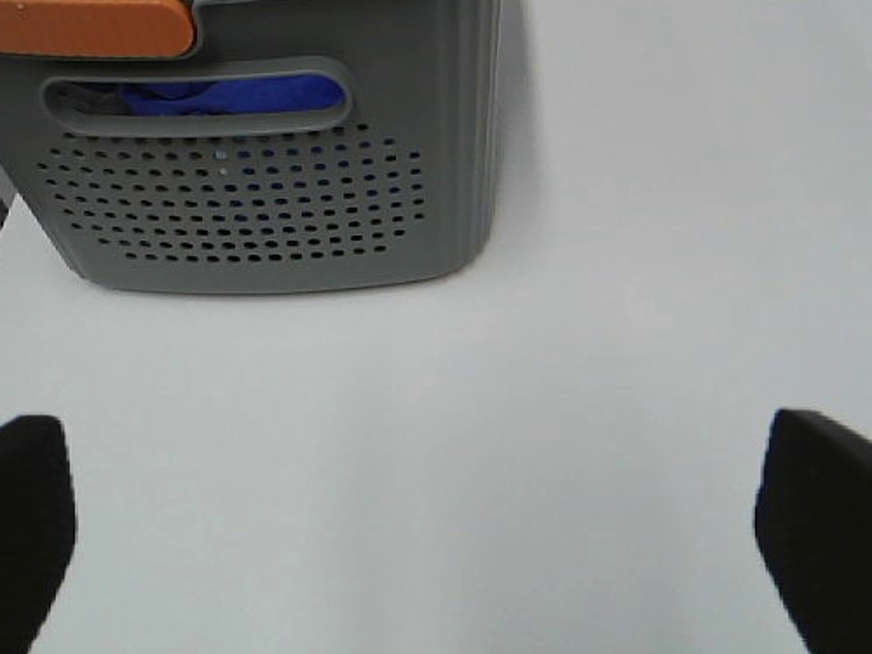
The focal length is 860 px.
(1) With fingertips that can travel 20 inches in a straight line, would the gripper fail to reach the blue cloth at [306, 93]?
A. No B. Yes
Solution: A. No
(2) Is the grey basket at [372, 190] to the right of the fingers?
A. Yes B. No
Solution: B. No
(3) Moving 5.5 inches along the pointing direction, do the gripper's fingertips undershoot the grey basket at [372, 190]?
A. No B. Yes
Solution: B. Yes
